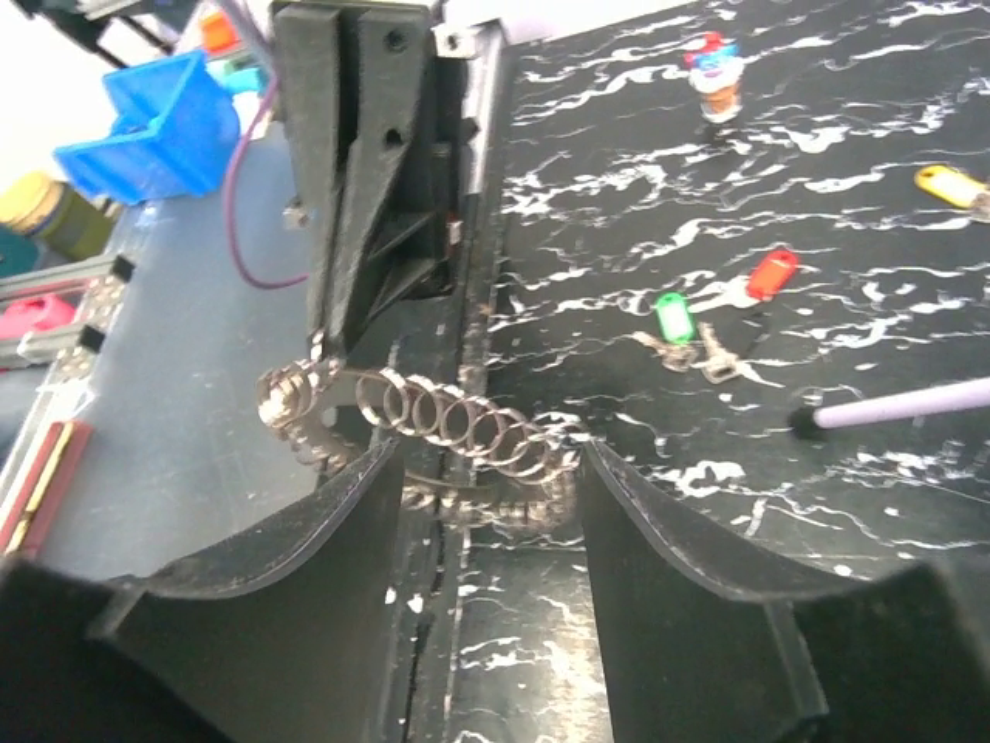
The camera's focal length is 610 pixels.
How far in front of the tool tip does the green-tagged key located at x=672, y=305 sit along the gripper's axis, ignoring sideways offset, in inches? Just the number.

11.2

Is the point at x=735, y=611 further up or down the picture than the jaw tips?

Down

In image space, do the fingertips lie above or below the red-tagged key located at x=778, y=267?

Below

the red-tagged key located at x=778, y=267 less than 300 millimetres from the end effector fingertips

No

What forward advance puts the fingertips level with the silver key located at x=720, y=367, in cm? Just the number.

22.1

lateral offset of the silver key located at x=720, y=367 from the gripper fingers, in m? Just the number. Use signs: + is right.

0.170

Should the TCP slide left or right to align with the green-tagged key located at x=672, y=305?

right

